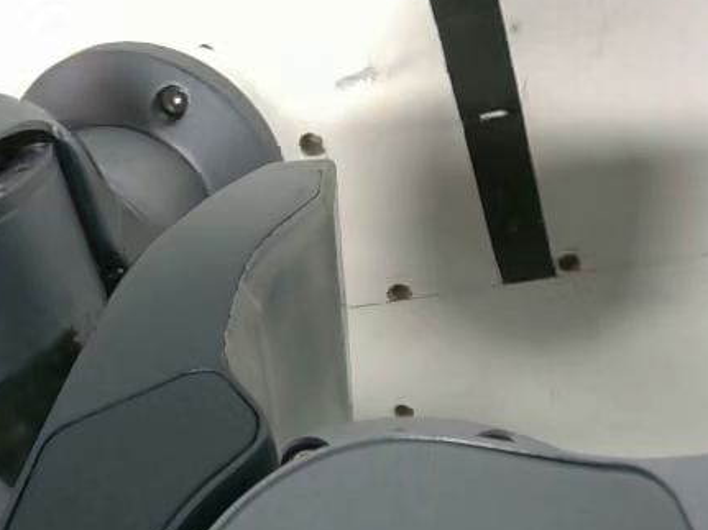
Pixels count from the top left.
- Tell me the distance between the camera and the straight black tape strip near x=473, y=63.
- approx. 20.1 centimeters
- Depth of the point at x=598, y=225 from the viewer?
- approx. 22.8 centimeters
- Distance of the point at x=611, y=240 from the lens?
- approx. 23.1 centimeters
